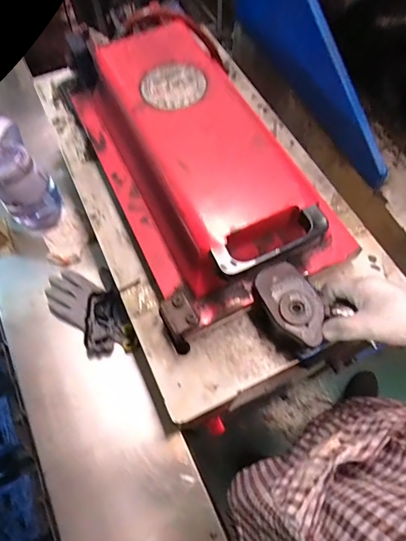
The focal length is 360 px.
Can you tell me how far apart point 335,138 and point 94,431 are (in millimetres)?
669

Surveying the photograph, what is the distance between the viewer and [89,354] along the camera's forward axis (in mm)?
658

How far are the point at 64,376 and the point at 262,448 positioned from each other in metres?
0.890

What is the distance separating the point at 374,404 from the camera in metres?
0.602

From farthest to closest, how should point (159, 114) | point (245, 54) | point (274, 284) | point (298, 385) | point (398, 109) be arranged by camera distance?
point (298, 385) → point (245, 54) → point (398, 109) → point (159, 114) → point (274, 284)

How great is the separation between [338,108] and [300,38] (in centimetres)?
14.3

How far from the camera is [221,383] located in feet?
1.604

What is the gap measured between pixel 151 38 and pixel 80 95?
6.48 inches

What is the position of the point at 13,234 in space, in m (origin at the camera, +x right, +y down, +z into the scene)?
(-0.410, -0.079, 0.784)

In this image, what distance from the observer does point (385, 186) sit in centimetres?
61.5

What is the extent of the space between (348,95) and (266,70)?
0.839ft

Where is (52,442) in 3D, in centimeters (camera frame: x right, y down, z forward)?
(-25.1, 28.7, 60.4)

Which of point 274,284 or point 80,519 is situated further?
point 80,519

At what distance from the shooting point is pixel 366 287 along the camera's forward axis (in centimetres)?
43.9

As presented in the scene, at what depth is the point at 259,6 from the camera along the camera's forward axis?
69.0 cm

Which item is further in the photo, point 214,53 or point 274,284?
point 214,53

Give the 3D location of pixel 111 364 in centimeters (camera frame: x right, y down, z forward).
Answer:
(-16.6, 17.0, 65.5)

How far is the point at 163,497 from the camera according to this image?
1.873 ft

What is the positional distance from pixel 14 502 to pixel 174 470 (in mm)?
266

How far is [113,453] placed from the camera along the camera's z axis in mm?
595

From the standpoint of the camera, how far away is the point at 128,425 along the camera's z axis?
61.0cm

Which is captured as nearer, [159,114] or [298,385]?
[159,114]

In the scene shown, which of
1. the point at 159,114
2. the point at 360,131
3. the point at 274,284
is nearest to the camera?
the point at 274,284
